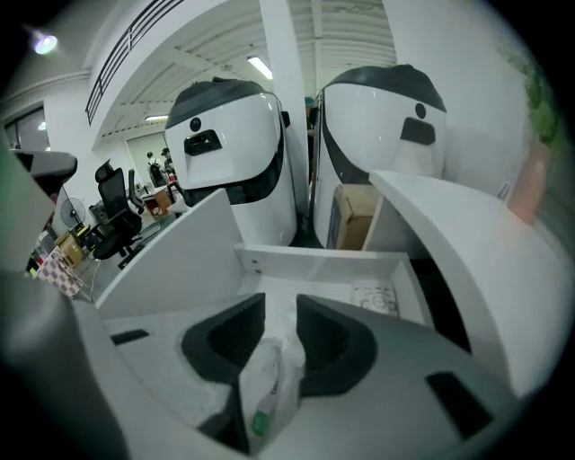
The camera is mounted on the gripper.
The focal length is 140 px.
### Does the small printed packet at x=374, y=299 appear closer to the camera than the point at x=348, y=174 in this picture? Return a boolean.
true

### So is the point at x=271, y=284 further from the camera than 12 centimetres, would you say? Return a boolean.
true

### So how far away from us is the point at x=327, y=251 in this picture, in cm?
approximately 20.3 centimetres

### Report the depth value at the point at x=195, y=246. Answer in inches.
approximately 6.1 inches

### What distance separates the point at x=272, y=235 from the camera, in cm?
approximately 65.5 centimetres

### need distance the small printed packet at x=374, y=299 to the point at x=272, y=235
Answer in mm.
approximately 532 millimetres

